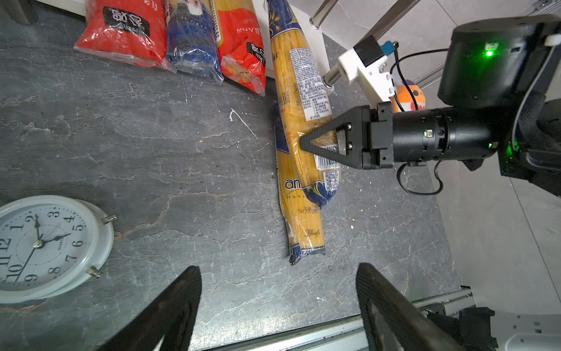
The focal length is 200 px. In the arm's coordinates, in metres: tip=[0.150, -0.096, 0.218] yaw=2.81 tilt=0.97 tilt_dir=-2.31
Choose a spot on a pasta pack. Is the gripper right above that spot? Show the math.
Pasta pack: pixel (302, 95)
Going straight down, the gripper lands at: (198, 264)
Gap right in the picture ≈ 0.078 m
Gap up in the picture ≈ 0.190 m
Picture right, in the arm's axes = (cos(yaw), sin(yaw)) = (cos(2.81), sin(2.81)) = (-0.946, 0.326)
Picture up, in the arm's axes = (-sin(yaw), cos(yaw)) = (-0.326, -0.946)
Move = gap right * picture right + gap up * picture up = 0.078 * (-0.946, 0.326) + 0.190 * (-0.326, -0.946) = (-0.136, -0.154) m
Goal = tip + move = (0.150, -0.096) + (-0.136, -0.154) = (0.014, -0.250) m
Length of the move = sqrt((-0.136)^2 + (-0.154)^2) = 0.205 m
Lined up (within 0.02 m)? 0.205 >= 0.02, so no
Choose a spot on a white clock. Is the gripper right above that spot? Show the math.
White clock: pixel (55, 230)
Going straight down, the gripper lands at: (198, 264)
Gap right in the picture ≈ -0.134 m
Gap up in the picture ≈ 0.030 m
Picture right, in the arm's axes = (cos(yaw), sin(yaw)) = (cos(2.81), sin(2.81)) = (-0.946, 0.326)
Picture up, in the arm's axes = (-sin(yaw), cos(yaw)) = (-0.326, -0.946)
Move = gap right * picture right + gap up * picture up = -0.134 * (-0.946, 0.326) + 0.030 * (-0.326, -0.946) = (0.117, -0.072) m
Goal = tip + move = (0.150, -0.096) + (0.117, -0.072) = (0.267, -0.168) m
Length of the move = sqrt(0.117^2 + (-0.072)^2) = 0.137 m
Lined up (within 0.02 m)? 0.137 >= 0.02, so no
